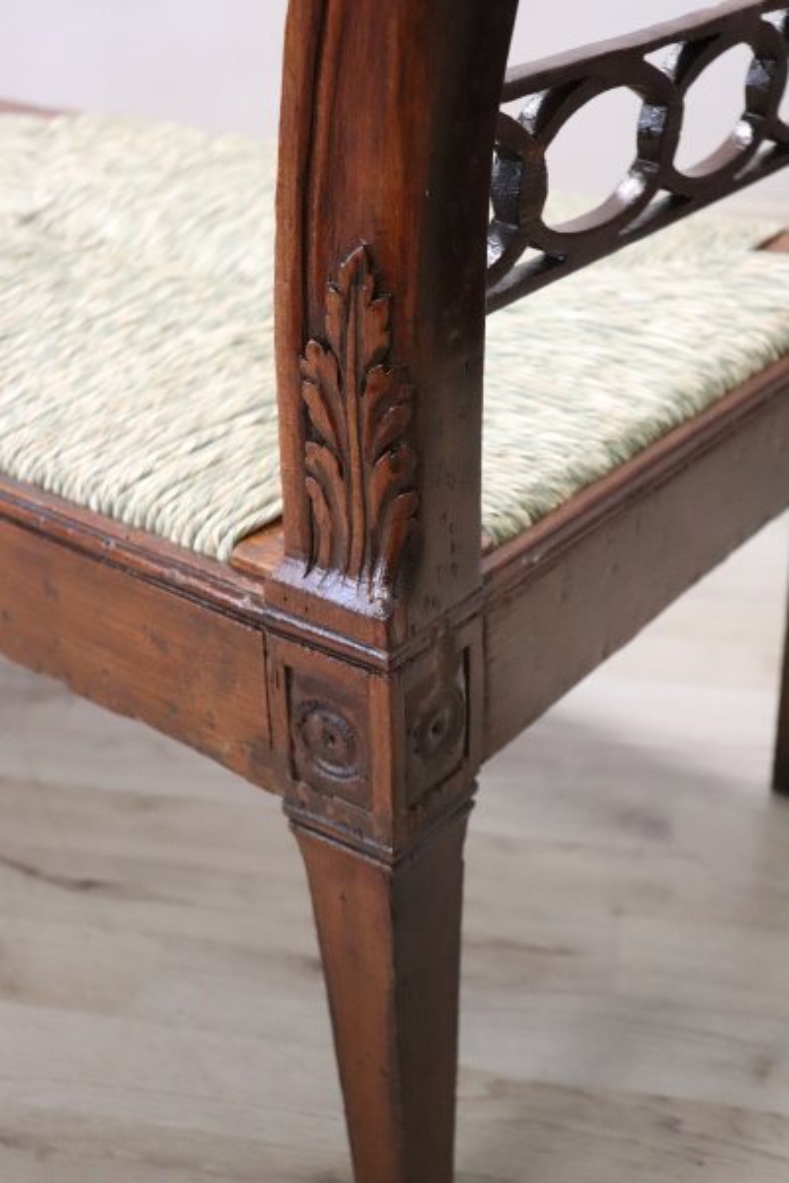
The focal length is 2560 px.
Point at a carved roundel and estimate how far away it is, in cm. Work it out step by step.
Pixel: (440, 724)
Endpoints: (423, 758), (460, 689)
Size in pixels = √((460 - 423)² + (758 - 689)²) = 78 px
Physical size ≈ 2.8 cm
Depth = focal length · physical size / size in pixels = 2560 · 2.8 / 78 = 91.9 cm
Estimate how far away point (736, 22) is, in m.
0.992
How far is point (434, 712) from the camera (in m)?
0.905
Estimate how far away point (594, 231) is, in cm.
95.5
